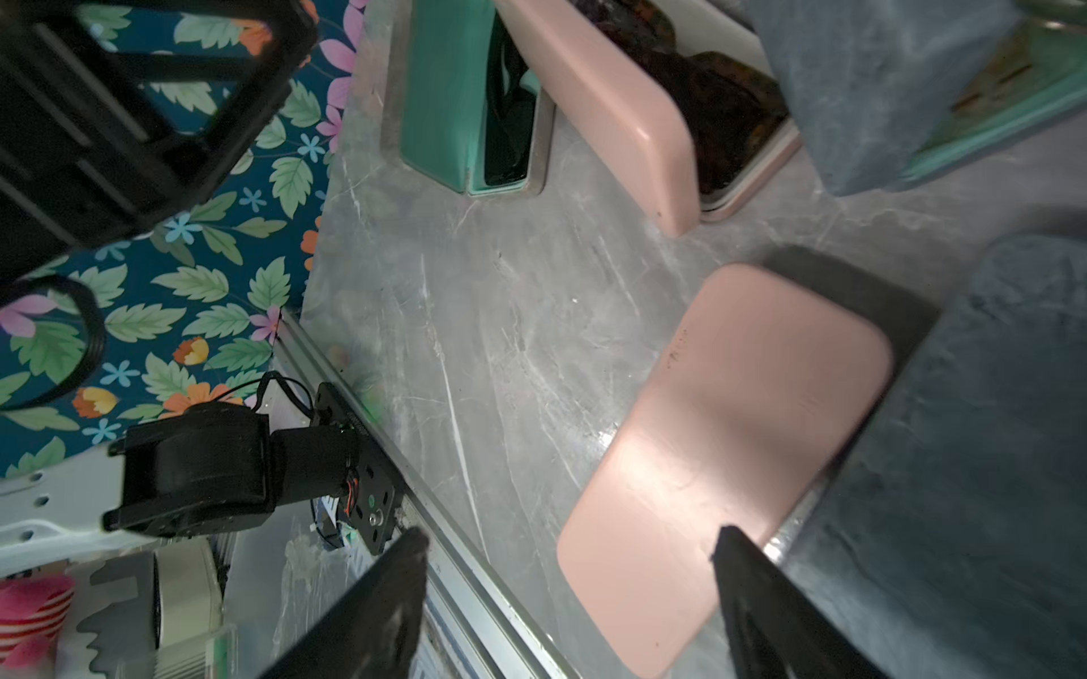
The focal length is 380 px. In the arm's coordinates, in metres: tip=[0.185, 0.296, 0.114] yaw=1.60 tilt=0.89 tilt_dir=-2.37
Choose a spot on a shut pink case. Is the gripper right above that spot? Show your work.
Shut pink case: pixel (723, 458)
Going straight down, the gripper lands at: (675, 492)
Offset right in the picture ≈ 0.018 m
Offset up in the picture ≈ 0.014 m
Picture right, in the arm's axes = (cos(yaw), sin(yaw)) = (cos(1.60), sin(1.60)) = (-0.029, 1.000)
Picture up, in the arm's axes = (-sin(yaw), cos(yaw)) = (-1.000, -0.029)
Move = offset right × picture right + offset up × picture up = 0.018 × (-0.029, 1.000) + 0.014 × (-1.000, -0.029) = (-0.015, 0.018) m
Target = tip + move = (0.185, 0.296) + (-0.015, 0.018) = (0.170, 0.314) m
Length of the move = √((-0.015)² + 0.018²) = 0.023 m
Lined up (within 0.02 m)? 0.023 ≥ 0.02, so no
